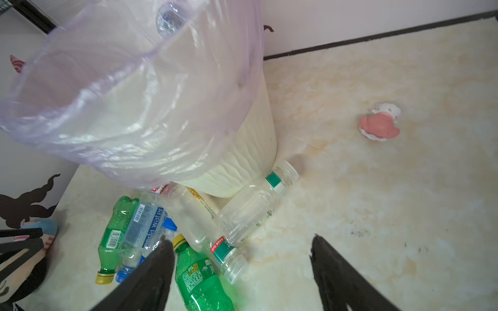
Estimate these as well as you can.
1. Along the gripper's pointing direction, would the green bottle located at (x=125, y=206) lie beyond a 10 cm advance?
Yes.
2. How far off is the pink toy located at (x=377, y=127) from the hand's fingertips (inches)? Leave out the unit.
13.0
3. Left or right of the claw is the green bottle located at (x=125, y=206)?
left
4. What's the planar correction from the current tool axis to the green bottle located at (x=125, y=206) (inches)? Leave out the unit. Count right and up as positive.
(-10.7, -7.8)
